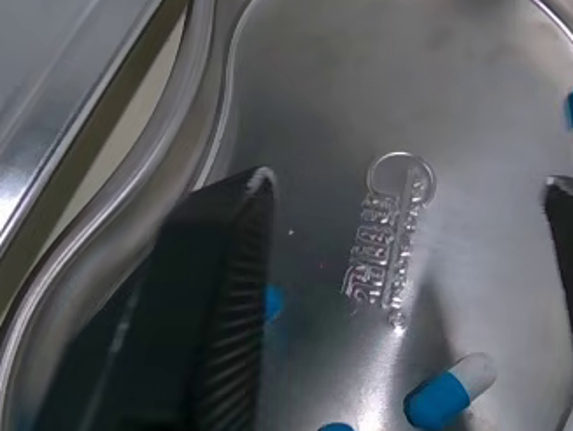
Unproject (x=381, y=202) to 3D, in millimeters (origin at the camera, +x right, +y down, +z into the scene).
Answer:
(21, -3, 153)

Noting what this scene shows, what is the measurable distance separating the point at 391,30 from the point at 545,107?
4.4 cm

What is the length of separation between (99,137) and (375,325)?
0.072 meters

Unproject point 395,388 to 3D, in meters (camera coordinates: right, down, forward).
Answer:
(0.022, 0.034, 0.138)

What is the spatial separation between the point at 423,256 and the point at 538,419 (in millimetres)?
40

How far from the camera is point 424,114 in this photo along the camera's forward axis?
0.162m

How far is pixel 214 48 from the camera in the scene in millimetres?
147

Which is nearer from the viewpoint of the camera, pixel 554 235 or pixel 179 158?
pixel 554 235

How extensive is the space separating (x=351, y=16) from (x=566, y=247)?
92 mm

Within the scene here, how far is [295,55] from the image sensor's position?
0.537 ft

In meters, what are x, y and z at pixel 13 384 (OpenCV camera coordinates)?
(-0.044, 0.027, 0.118)

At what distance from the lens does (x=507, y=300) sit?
14.6cm

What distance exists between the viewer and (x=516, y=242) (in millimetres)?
151

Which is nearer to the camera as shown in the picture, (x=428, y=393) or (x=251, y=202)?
(x=251, y=202)

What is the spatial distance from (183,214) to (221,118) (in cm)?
7.2

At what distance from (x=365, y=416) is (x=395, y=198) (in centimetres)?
4.7

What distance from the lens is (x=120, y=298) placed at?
0.074 m

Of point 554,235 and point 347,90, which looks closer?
point 554,235

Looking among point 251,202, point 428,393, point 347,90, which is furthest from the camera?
point 347,90

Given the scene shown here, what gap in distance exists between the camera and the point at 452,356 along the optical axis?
5.55 inches

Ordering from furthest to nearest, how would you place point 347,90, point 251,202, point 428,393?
point 347,90 > point 428,393 > point 251,202

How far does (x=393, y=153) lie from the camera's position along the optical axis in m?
0.158

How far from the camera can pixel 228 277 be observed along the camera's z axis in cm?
7.5
